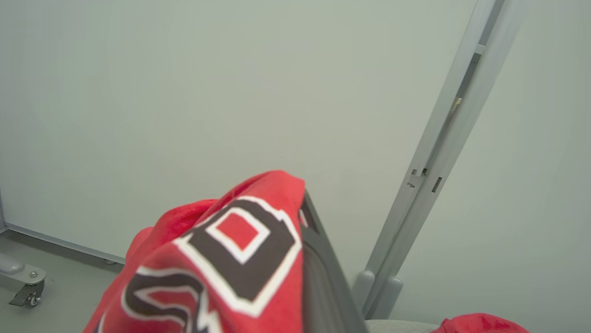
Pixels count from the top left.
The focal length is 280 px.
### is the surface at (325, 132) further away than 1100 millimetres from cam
no

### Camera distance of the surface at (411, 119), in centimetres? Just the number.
56.8

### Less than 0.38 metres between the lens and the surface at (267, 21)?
no

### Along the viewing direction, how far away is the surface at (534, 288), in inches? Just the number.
24.9

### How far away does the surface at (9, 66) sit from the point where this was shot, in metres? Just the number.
0.575

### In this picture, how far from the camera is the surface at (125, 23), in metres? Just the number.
0.539

